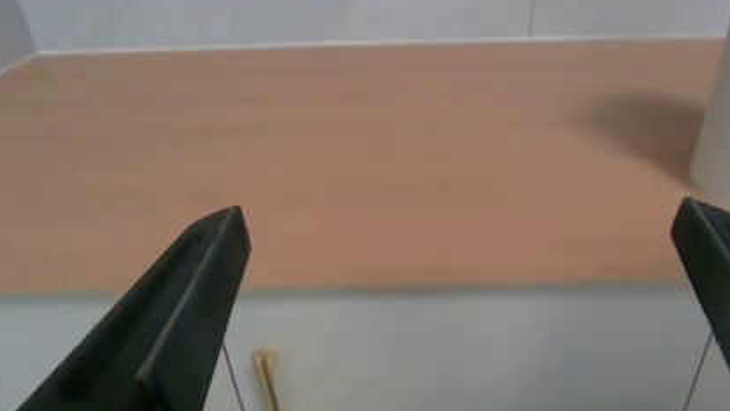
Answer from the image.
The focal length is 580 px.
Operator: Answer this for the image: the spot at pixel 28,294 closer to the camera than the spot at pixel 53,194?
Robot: Yes.
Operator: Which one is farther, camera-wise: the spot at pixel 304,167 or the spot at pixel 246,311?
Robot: The spot at pixel 304,167.
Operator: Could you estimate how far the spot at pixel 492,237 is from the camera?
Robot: Around 0.423 m.
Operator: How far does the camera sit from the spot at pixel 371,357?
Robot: Around 0.463 m.
